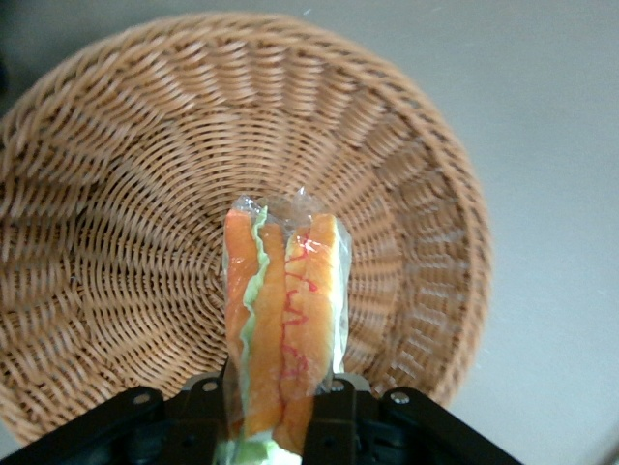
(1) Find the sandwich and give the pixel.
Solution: <286, 310>
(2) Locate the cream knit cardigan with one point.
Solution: Can't see any cream knit cardigan
